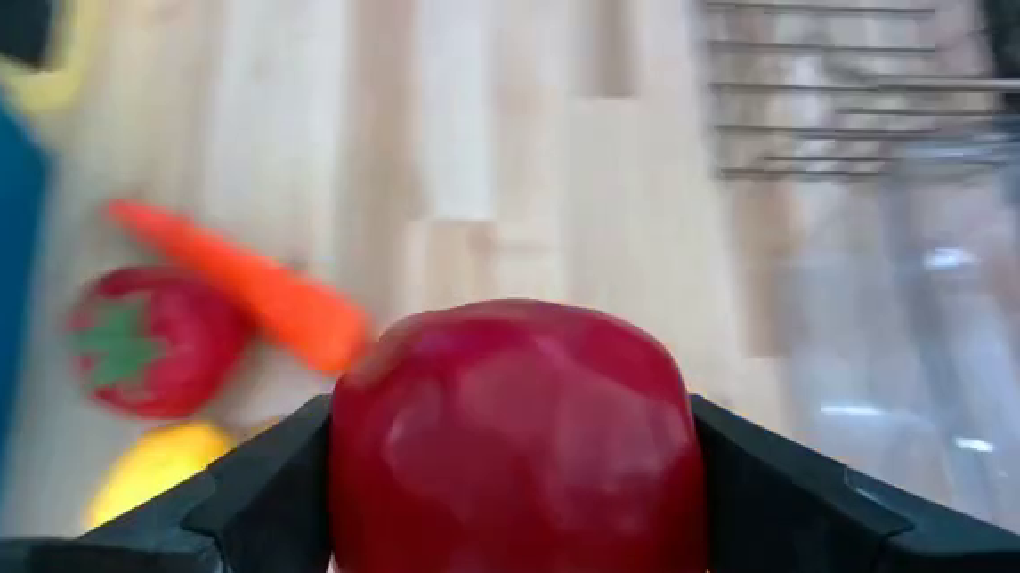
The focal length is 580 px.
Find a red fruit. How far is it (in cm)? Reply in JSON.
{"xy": [515, 483], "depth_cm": 7.9}
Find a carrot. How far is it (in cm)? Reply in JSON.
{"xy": [314, 321], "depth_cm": 26.1}
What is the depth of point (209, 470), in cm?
7.5
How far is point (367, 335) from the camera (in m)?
0.276
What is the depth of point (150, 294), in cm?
22.6
